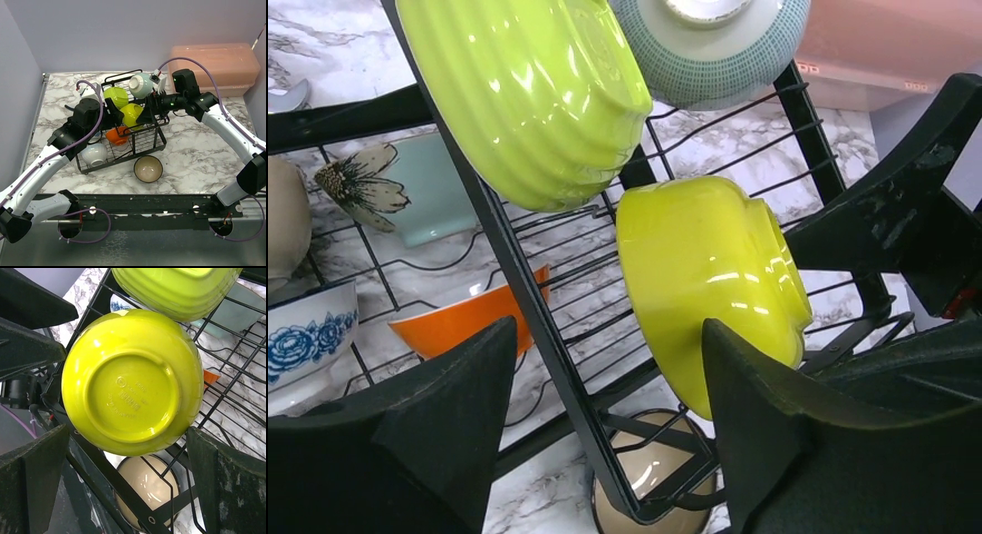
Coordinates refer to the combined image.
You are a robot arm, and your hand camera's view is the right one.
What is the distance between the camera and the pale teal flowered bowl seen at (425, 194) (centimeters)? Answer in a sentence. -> As far as I can tell, the pale teal flowered bowl seen at (425, 194) is 27.8 cm from the camera.
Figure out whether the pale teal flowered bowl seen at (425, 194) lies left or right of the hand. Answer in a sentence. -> In the photo, the pale teal flowered bowl seen at (425, 194) is found to the left of the gripper.
